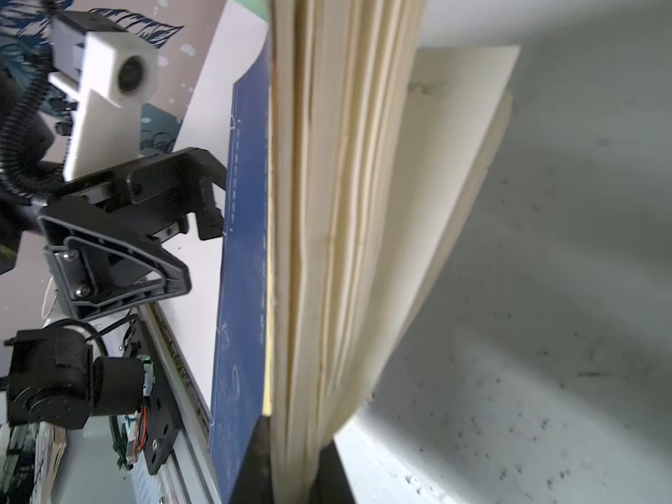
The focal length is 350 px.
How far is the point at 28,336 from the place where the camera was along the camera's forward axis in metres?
0.337

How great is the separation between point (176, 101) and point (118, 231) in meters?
0.545

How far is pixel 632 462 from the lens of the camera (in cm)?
15.0

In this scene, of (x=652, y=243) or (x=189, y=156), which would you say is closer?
(x=652, y=243)

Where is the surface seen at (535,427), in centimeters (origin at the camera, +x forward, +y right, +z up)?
(17.1, 8.6, -7.2)

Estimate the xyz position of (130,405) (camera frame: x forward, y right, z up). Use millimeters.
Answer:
(392, -245, -170)

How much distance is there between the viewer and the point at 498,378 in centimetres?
18.4

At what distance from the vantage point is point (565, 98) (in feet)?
0.617

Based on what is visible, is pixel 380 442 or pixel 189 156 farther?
pixel 189 156

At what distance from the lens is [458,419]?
7.54 inches

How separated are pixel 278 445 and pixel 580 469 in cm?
15.1

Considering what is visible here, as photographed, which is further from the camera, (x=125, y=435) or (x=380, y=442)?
(x=125, y=435)

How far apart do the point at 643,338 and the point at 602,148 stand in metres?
0.079

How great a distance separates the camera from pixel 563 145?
18.4cm

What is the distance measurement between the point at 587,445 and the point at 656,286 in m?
0.065

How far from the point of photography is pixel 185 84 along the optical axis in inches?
23.86

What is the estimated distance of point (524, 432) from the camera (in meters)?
0.173
